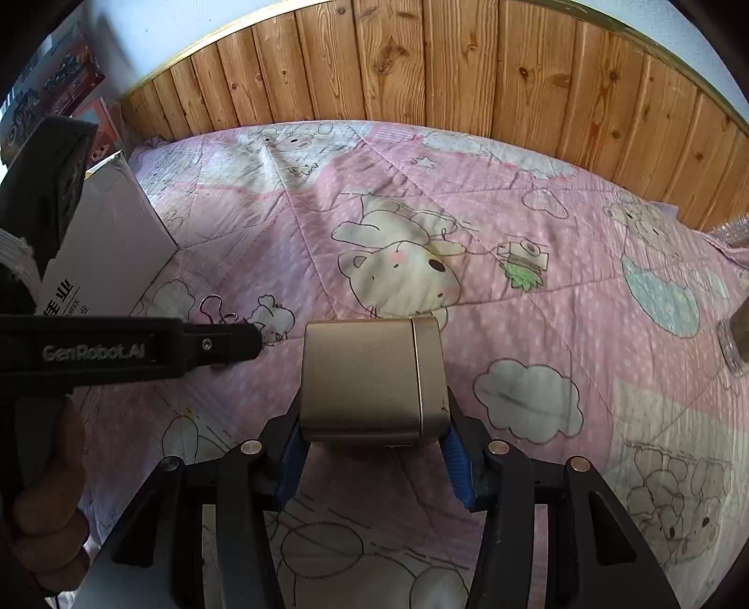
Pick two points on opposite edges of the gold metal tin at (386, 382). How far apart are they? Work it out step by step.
Actual size ≈ 5.0 cm
Edge pixels: (300, 387), (445, 379)
Size in pixels = sqrt((445 - 300)^2 + (387 - 379)^2) = 145 px
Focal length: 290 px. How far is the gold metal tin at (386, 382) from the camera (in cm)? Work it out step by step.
Distance = focal length * actual size / size in pixels = 290 * 5.0 / 145 = 10.0 cm
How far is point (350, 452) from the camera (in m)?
0.124
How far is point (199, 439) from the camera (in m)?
0.131
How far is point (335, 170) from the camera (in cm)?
26.5
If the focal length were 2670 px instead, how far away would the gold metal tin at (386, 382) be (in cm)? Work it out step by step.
Distance = focal length * actual size / size in pixels = 2670 * 5.0 / 145 = 92.1 cm
